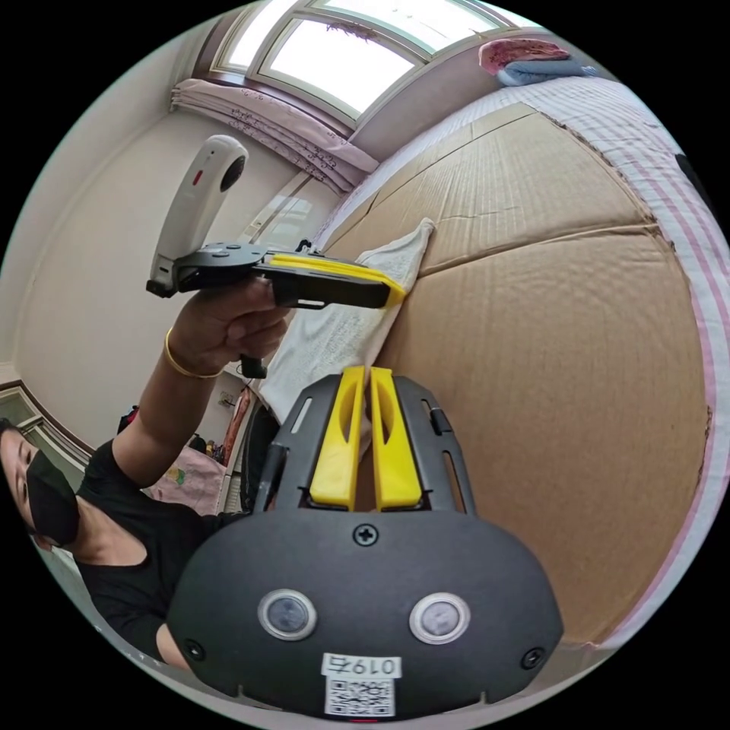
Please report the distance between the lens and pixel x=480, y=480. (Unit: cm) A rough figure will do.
28
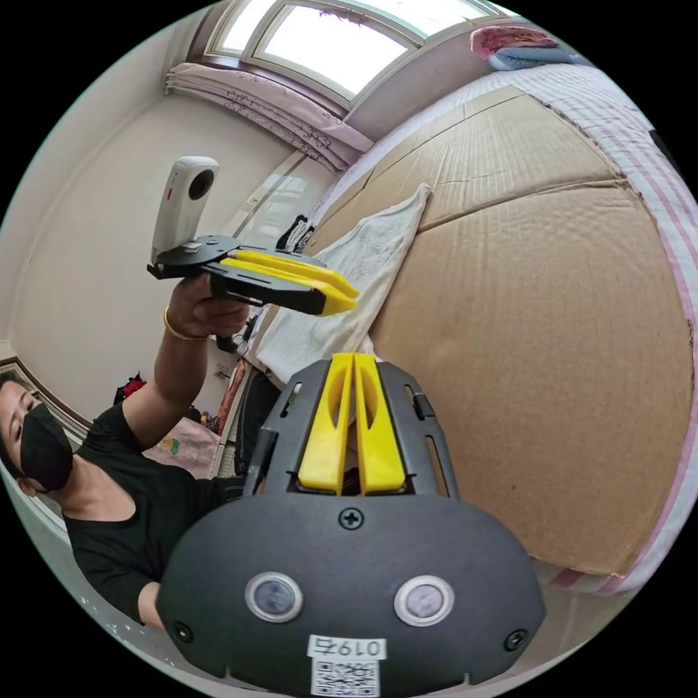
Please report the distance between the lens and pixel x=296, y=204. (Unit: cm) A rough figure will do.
453
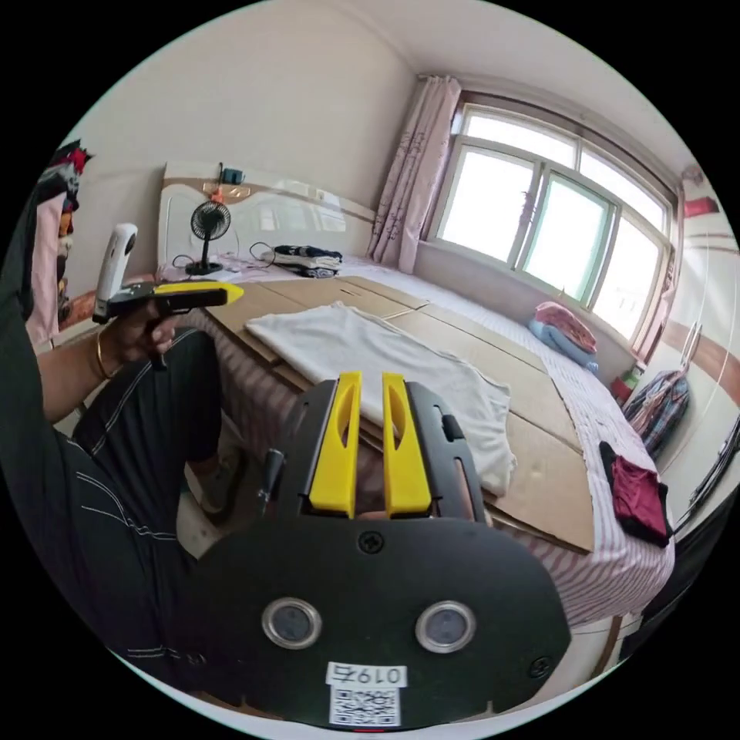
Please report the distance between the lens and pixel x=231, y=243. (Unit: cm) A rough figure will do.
277
